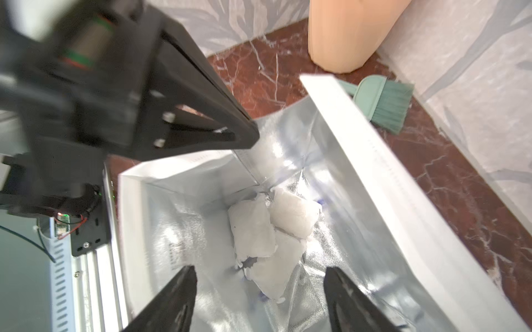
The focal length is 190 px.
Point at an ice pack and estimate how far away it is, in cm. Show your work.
Position in the image: (253, 227)
Edge pixels: (232, 234), (272, 224)
Size in pixels = sqrt((272 - 232)**2 + (234 - 224)**2) = 41 px
Actual size ~ 7.4 cm
Distance from the camera = focal length * actual size / size in pixels = 190 * 7.4 / 41 = 34.3 cm
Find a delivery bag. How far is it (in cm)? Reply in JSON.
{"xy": [373, 178], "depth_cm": 10.7}
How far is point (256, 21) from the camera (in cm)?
55.5
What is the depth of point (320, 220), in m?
0.348
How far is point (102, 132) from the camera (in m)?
0.066
